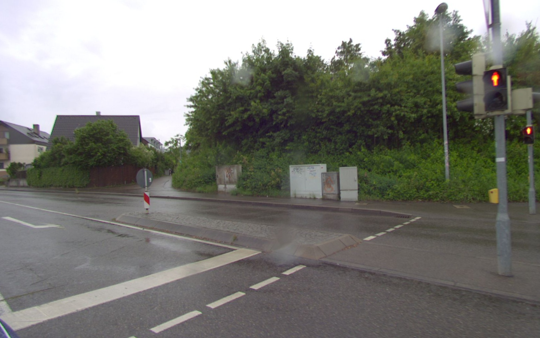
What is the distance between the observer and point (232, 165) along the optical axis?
20980mm

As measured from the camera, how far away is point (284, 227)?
16.6 m

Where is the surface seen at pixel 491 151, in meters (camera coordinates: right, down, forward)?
(10.54, -0.81, 15.85)

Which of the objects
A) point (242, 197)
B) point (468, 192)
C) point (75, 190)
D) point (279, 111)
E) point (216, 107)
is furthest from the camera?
point (75, 190)

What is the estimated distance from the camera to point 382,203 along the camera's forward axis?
563 inches

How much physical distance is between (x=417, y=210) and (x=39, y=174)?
34585 millimetres

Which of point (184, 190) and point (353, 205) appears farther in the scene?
point (184, 190)

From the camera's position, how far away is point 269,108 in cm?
2001

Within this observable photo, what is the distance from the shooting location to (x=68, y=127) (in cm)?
4403

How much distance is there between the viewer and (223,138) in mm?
25296

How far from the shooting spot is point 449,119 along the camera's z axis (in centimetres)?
1679

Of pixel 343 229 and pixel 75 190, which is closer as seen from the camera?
pixel 343 229

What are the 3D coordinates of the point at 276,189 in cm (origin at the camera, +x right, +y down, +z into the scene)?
(37, 101, 1730)

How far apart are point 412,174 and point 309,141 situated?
249 inches

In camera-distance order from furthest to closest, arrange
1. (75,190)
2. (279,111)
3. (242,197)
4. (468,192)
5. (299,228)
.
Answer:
(75,190), (279,111), (242,197), (299,228), (468,192)

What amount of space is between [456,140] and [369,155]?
16.4 ft

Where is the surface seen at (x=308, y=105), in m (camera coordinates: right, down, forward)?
(2.14, -3.41, 18.52)

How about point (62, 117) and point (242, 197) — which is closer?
point (242, 197)

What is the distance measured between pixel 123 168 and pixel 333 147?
19.3 m

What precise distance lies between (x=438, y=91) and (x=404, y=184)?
247 inches

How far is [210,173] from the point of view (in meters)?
21.3

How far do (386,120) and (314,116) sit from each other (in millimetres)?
3769

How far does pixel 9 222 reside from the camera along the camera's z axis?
1037 centimetres
